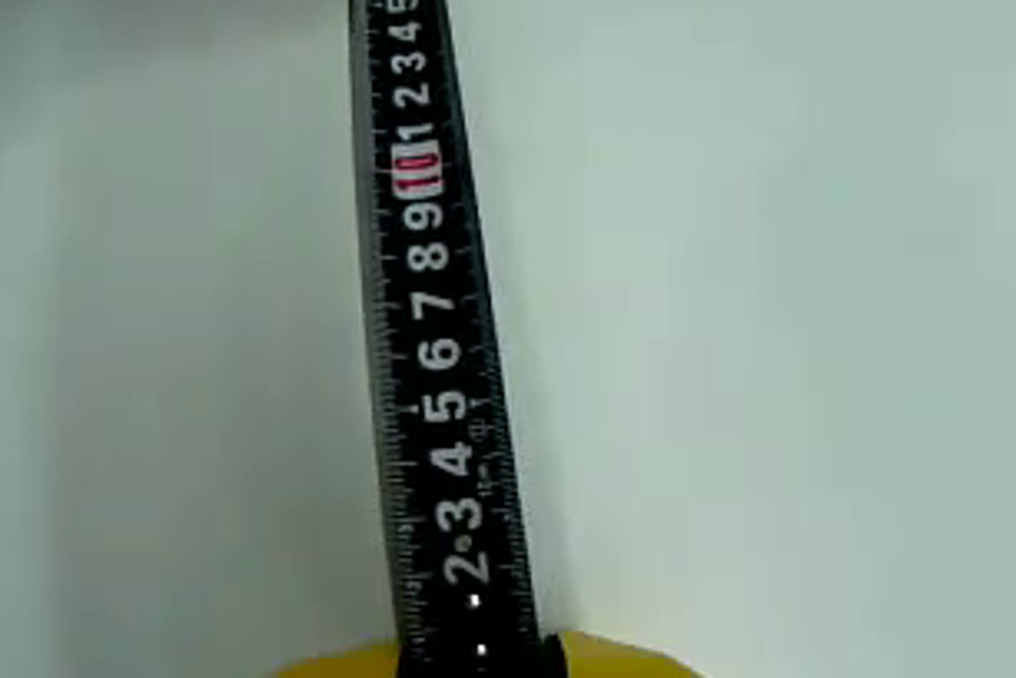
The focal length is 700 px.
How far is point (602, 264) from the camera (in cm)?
14.5
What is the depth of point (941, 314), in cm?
14.0
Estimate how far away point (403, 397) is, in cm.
12.3
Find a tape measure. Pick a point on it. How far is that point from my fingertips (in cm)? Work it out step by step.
Where the fingertips would meet: at (509, 629), depth ~ 12.5 cm
Tape measure: at (446, 450), depth ~ 11.9 cm
Forward = object depth - fingertip depth = 11.9 - 12.5 = -0.6 cm
Right of the fingertips ~ -1.1 cm
Down from the fingertips ~ -3.7 cm
Straight-line distance = sqrt(forward**2 + right**2 + down**2) = sqrt((-0.6)**2 + (-1.1)**2 + (-3.7)**2) = 3.9 cm
